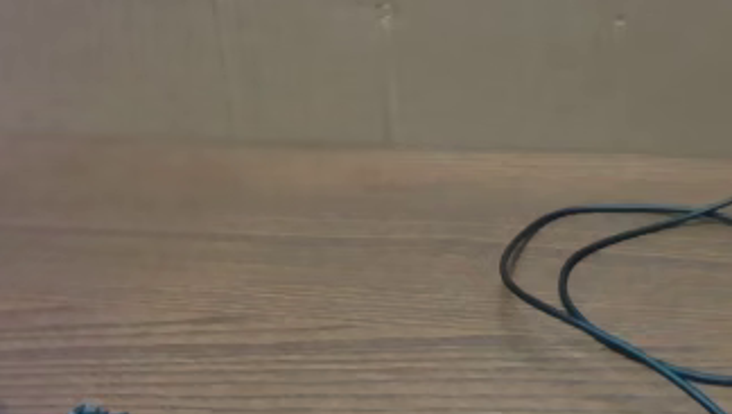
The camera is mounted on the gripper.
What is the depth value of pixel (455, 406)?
36 cm
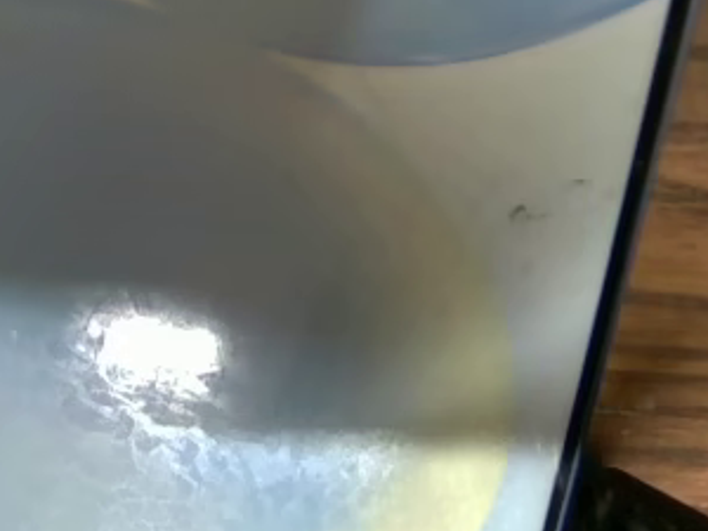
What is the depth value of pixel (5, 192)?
7 cm
